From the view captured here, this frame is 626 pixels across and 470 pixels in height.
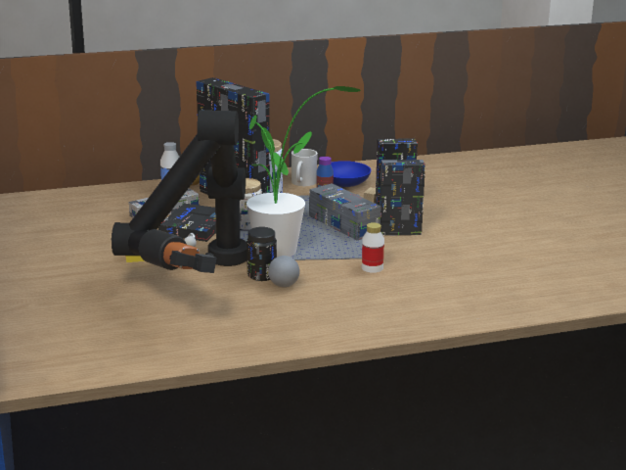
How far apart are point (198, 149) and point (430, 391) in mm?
1245

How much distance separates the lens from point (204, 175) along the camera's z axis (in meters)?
2.744

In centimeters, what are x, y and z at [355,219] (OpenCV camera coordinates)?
(9.8, -3.5, 248.3)

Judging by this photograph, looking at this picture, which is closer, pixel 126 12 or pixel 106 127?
pixel 106 127

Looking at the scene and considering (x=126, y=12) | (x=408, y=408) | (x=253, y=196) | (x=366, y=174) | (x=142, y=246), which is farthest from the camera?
(x=126, y=12)

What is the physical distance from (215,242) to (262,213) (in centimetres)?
13.5

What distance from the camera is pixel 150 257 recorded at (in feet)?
6.951

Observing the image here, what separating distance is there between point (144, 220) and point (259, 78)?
91.7 cm

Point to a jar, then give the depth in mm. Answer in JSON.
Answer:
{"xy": [260, 252], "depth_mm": 2266}

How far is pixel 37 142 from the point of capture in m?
2.869

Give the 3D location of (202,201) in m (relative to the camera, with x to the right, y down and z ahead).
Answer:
(-0.279, -0.086, 2.725)

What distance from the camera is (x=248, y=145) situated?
2.586m

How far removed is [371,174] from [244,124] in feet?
1.571

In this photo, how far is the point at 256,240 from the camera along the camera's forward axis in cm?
226.0

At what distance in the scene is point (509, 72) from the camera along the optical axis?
3.203 m

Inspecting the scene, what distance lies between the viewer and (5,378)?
192.2 centimetres

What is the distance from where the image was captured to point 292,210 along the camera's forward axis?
235.5 cm
